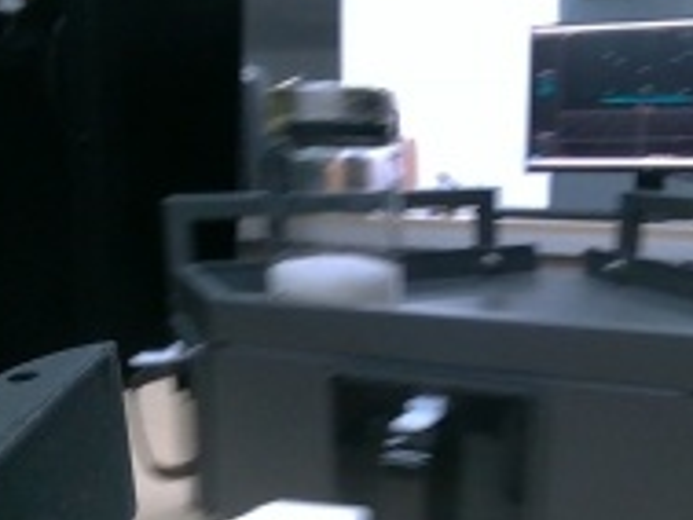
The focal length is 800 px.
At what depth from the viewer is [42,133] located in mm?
1744

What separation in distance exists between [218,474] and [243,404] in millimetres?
28

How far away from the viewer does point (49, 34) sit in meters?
1.73

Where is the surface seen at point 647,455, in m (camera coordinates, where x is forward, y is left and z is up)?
(0.186, -0.074, -0.048)

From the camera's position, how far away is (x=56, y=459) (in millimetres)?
81

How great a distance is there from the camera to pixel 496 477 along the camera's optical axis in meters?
0.21

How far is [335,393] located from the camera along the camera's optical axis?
0.23m

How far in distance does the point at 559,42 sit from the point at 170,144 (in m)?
0.98

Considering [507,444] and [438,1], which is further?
[438,1]

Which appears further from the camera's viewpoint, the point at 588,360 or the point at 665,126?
the point at 665,126

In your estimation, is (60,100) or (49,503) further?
(60,100)

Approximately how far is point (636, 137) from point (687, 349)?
1872 mm

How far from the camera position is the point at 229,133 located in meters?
1.66

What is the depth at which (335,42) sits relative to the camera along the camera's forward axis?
142.45 inches

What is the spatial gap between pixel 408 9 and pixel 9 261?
2.25 metres

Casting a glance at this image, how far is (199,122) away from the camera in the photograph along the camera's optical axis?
65.94 inches

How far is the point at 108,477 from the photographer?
92 mm

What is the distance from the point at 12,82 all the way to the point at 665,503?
1768mm

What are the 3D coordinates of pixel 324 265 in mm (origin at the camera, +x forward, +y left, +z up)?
(267, 6, -2)

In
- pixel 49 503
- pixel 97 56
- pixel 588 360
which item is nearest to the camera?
pixel 49 503

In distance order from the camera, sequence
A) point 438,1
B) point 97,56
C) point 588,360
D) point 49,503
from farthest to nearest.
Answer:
point 438,1 > point 97,56 > point 588,360 > point 49,503

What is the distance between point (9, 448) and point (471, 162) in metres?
3.28

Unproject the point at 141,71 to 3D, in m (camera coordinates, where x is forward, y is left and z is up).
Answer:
(1.715, 0.412, 0.382)
